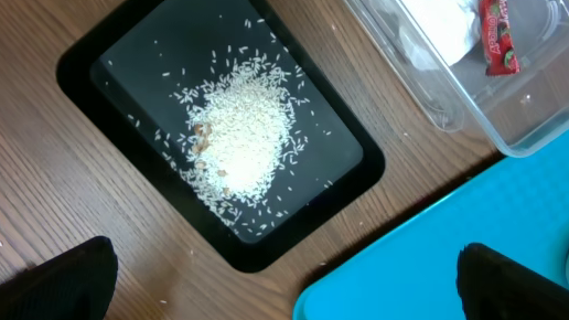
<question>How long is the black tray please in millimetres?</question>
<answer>About 296mm</answer>
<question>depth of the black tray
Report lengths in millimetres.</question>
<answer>About 339mm</answer>
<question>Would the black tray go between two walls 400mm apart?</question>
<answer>Yes</answer>
